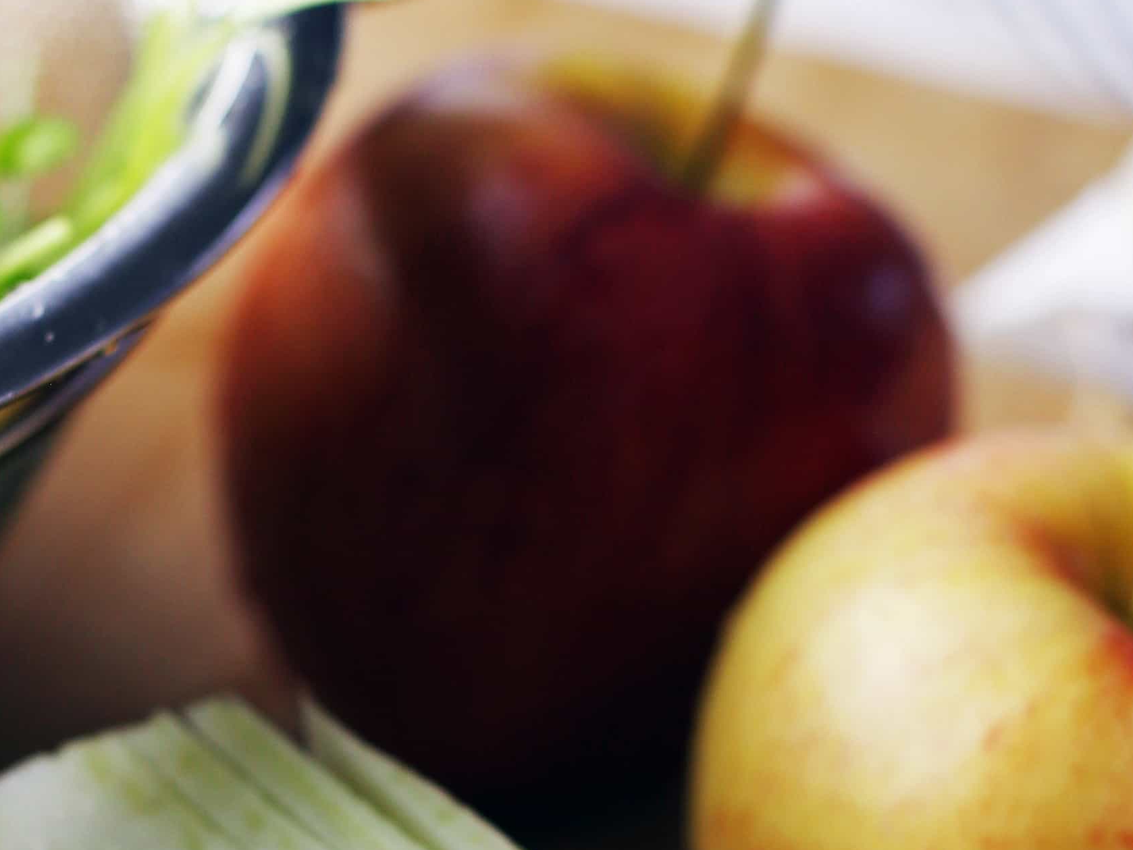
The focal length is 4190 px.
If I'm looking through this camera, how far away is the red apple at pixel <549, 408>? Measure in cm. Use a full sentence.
The estimated depth of the red apple at pixel <549, 408> from the camera is 42.1 cm.
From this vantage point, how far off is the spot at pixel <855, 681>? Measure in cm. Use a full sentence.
From the viewpoint of this photo, the spot at pixel <855, 681> is 38.4 cm away.
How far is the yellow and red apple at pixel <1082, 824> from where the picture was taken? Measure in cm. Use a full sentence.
The yellow and red apple at pixel <1082, 824> sits 37.0 cm from the camera.
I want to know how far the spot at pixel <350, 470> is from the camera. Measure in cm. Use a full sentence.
Judging by eye, the spot at pixel <350, 470> is 43.1 cm from the camera.
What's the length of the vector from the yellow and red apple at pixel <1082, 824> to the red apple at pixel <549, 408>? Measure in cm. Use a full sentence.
Taking depth into account, the yellow and red apple at pixel <1082, 824> and the red apple at pixel <549, 408> are 8.0 cm apart.
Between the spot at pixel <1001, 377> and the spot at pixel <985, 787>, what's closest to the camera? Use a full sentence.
Checking the spot at pixel <1001, 377> against the spot at pixel <985, 787>, the one with less depth is the spot at pixel <985, 787>.
